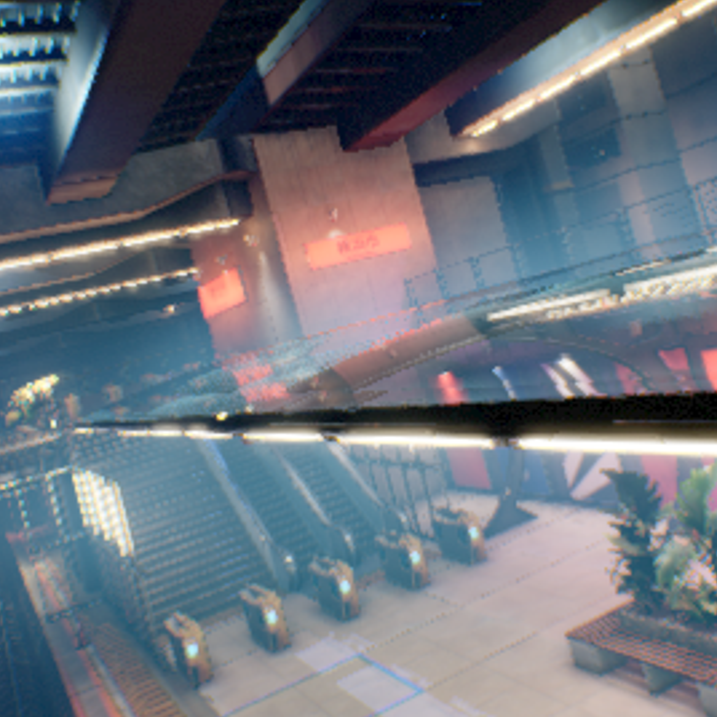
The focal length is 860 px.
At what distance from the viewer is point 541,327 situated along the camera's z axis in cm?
1896

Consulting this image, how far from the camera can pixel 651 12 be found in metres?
24.9

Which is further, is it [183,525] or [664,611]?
[183,525]

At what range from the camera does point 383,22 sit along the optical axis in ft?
79.0

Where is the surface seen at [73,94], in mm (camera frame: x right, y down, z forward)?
(-7016, -6572, 20877)

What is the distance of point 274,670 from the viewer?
20385 millimetres

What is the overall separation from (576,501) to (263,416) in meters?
20.9

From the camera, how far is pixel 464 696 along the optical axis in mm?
16429

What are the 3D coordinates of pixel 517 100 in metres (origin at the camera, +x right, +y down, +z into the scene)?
(6.10, -9.91, 31.71)

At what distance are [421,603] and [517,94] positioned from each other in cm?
1909

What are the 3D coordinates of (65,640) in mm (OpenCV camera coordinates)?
(-9073, 8653, 27816)

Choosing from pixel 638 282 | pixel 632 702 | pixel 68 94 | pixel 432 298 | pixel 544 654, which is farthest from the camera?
pixel 432 298

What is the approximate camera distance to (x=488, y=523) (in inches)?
1036

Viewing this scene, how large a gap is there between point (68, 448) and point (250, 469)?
6.70m

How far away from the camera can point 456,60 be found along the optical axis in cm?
2522

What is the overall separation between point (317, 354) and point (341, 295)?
19100 millimetres

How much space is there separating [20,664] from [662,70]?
40.7m

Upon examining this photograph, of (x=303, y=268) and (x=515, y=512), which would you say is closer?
(x=515, y=512)

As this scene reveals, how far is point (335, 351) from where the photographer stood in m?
13.4

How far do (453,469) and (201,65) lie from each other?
17.7m

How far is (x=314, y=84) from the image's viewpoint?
28.8 m

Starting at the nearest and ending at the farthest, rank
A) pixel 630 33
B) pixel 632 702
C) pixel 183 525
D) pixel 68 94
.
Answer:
pixel 632 702, pixel 68 94, pixel 630 33, pixel 183 525
